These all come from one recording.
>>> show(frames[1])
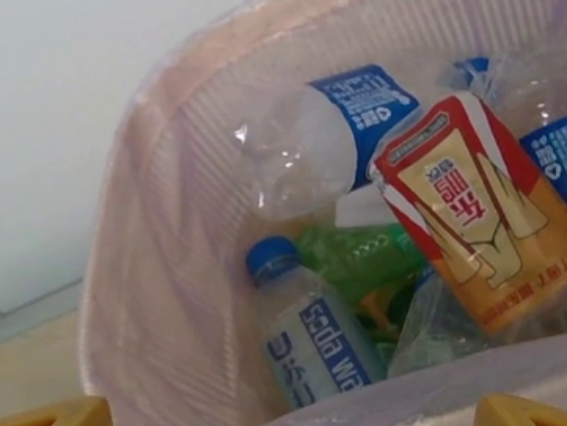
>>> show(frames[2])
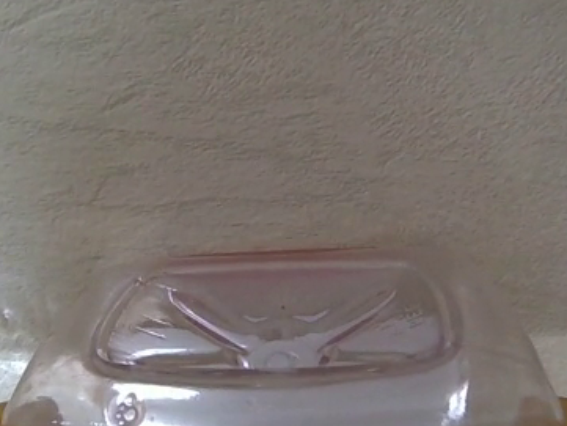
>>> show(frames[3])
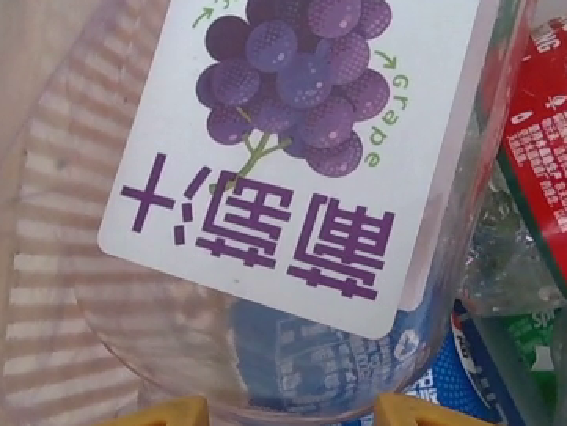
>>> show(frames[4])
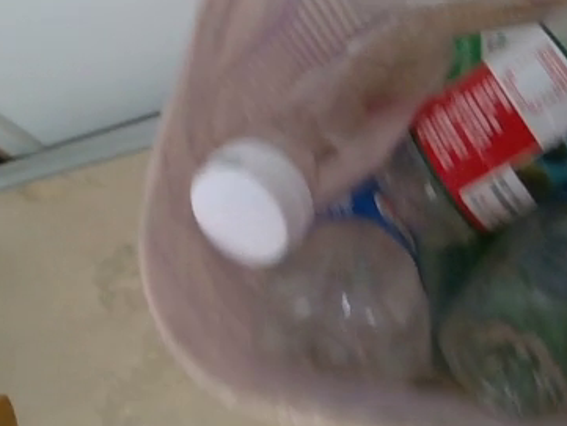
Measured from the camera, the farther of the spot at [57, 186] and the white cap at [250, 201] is the spot at [57, 186].
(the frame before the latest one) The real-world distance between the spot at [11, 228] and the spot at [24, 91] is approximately 0.022 metres.
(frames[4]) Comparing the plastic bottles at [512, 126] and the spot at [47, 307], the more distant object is the spot at [47, 307].
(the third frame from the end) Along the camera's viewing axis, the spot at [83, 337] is 0.087 metres out.
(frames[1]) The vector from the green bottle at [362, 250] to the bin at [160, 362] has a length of 0.160 metres.
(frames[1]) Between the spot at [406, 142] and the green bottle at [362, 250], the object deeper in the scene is the green bottle at [362, 250].
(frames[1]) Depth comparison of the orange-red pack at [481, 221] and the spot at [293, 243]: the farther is the spot at [293, 243].
